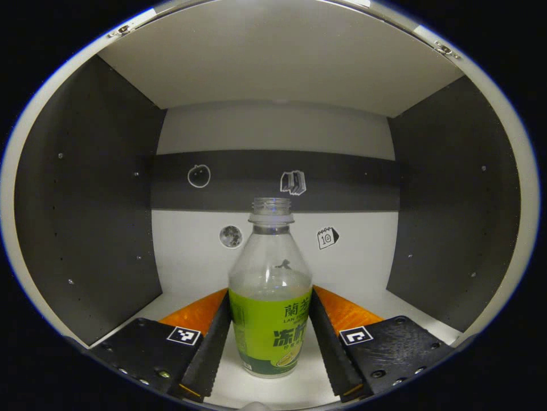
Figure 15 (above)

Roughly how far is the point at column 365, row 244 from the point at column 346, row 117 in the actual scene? That's roughly 29.1 cm.
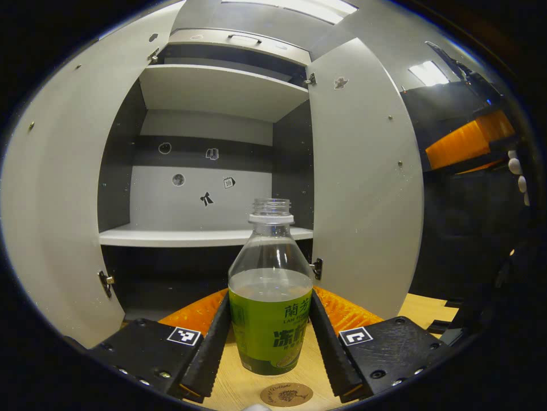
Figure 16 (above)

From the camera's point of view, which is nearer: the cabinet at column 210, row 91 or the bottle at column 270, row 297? That would be the bottle.
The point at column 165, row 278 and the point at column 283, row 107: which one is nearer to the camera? The point at column 165, row 278 is nearer.
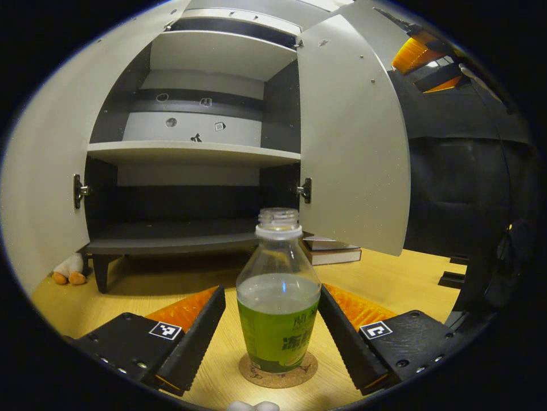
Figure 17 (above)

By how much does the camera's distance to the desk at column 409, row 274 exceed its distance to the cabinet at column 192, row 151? About 6.6 cm.
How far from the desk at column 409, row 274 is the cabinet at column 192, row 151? Somewhere around 62.7 cm.
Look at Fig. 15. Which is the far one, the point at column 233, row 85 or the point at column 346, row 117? Farther: the point at column 346, row 117
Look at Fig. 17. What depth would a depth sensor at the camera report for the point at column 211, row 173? Maybe 55.7 cm.
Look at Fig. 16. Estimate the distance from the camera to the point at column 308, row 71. Maybe 43.3 cm.
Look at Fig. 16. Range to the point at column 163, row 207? I'd estimate 49.8 cm.
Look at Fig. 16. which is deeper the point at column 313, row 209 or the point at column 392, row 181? That's the point at column 313, row 209.
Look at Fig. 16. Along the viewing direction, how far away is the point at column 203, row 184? It's about 56.3 cm away.
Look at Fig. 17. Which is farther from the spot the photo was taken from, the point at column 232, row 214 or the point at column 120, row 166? The point at column 232, row 214 is the farther one.
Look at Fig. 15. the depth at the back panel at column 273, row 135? It's roughly 30.3 cm from the lens.
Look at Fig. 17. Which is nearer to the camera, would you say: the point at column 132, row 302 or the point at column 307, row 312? That would be the point at column 307, row 312.
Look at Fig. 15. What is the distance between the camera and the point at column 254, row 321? About 9.9 cm.
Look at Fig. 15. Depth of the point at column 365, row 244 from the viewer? The camera is 31.3 cm from the point at column 365, row 244.
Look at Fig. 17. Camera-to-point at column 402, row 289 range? Its depth is about 30.5 cm.
